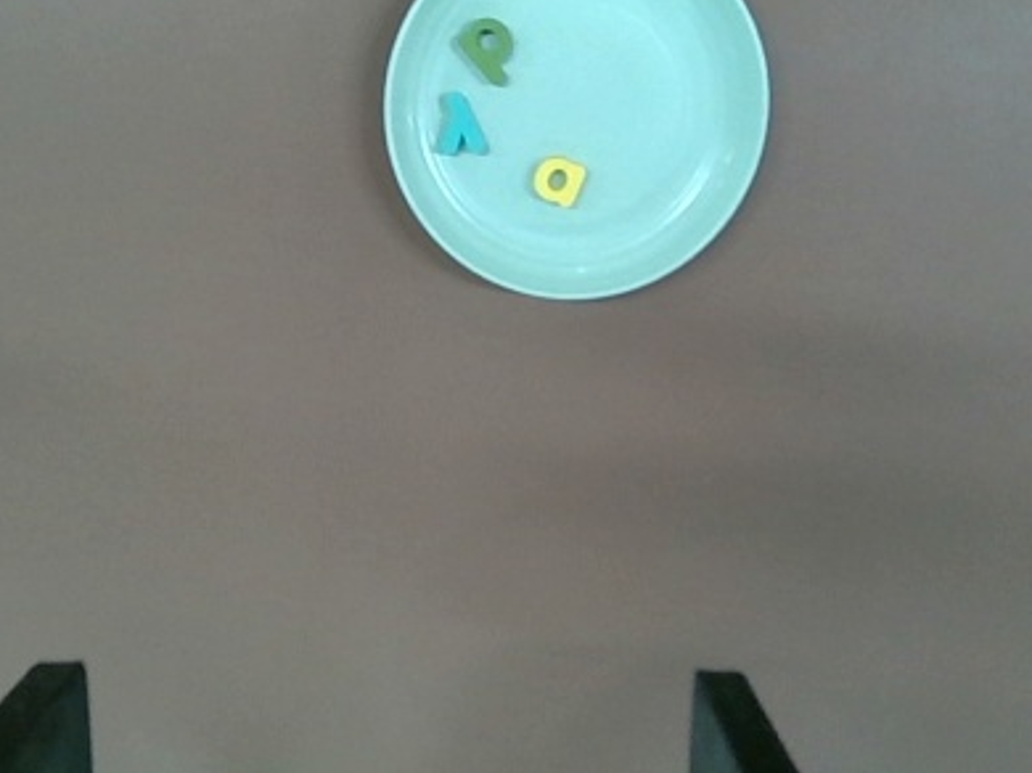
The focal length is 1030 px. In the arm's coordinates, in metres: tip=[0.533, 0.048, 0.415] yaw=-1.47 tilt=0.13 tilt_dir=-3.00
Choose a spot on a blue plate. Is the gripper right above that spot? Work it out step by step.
Blue plate: pixel (633, 70)
Spot straight below the gripper: (435, 246)
Gap right in the picture ≈ 0.107 m
Gap up in the picture ≈ 0.095 m
Picture right, in the arm's axes = (cos(yaw), sin(yaw)) = (cos(-1.47), sin(-1.47)) = (0.101, -0.995)
Picture up, in the arm's axes = (-sin(yaw), cos(yaw)) = (0.995, 0.101)
Move = gap right × picture right + gap up × picture up = 0.107 × (0.101, -0.995) + 0.095 × (0.995, 0.101) = (0.105, -0.097) m
New position = tip + move = (0.533, 0.048) + (0.105, -0.097) = (0.638, -0.049) m
Length of the move = √(0.105² + (-0.097)²) = 0.143 m
Lined up (within 0.02 m)? 0.143 ≥ 0.02, so no
